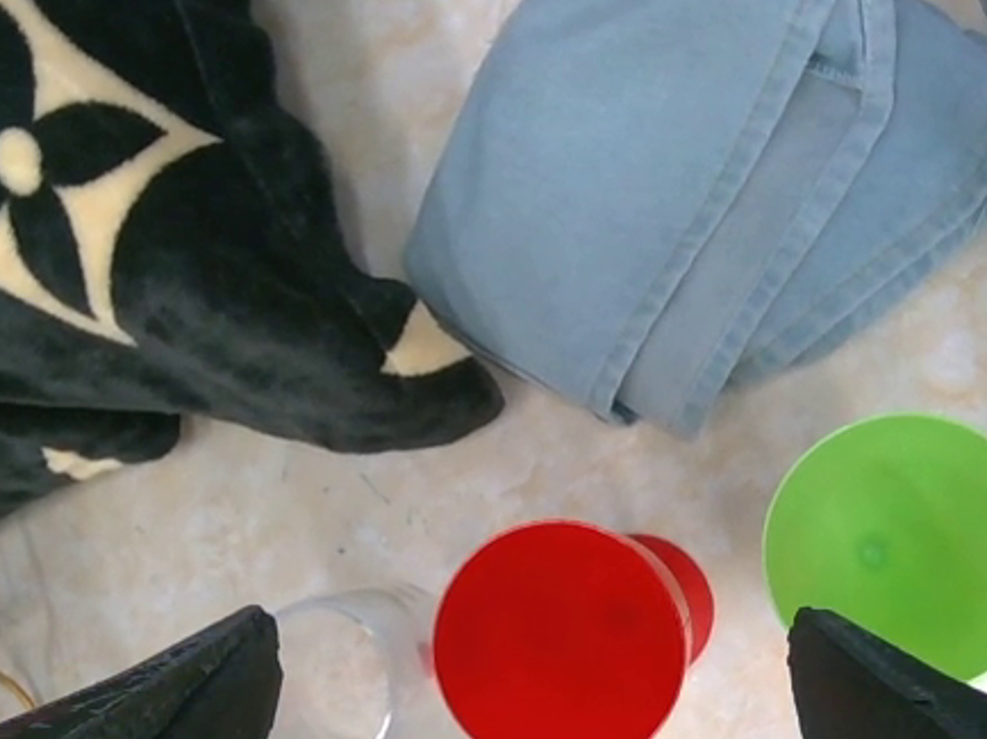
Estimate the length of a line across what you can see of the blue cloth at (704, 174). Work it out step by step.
True span ≈ 23.1 cm
Edges: (495, 48), (902, 294)
Span in the image = √((902 - 495)² + (294 - 48)²) = 476 px
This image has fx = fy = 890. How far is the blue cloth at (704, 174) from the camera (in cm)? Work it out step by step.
Distance from the camera = focal length × true span / span in the image = 890 × 23.1 / 476 = 43.2 cm
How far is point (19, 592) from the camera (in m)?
0.542
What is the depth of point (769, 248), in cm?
39.8
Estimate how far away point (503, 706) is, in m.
0.289
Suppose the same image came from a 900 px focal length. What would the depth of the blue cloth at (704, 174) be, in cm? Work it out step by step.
Distance from the camera = focal length × true span / span in the image = 900 × 23.1 / 476 = 43.7 cm
